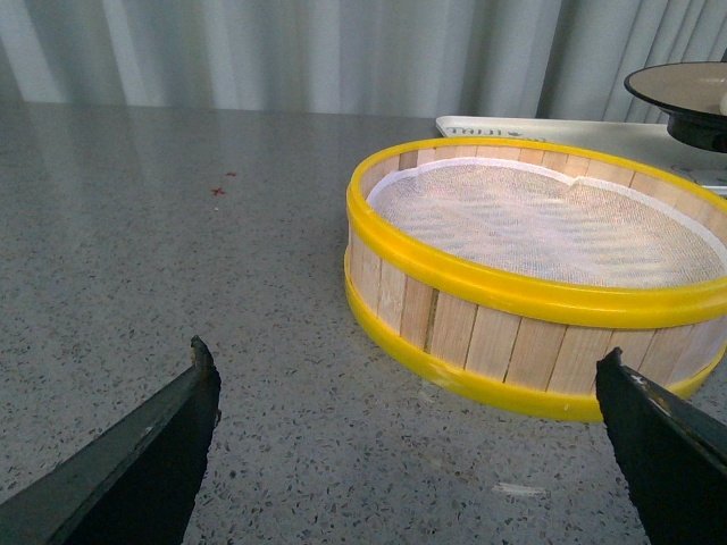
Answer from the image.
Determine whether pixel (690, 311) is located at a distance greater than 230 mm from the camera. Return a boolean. False
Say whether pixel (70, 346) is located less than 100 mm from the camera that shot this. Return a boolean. False
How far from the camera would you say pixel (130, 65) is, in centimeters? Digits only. 65.8
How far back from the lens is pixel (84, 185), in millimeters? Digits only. 412
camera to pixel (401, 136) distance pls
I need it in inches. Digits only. 23.9
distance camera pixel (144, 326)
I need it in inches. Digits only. 9.6
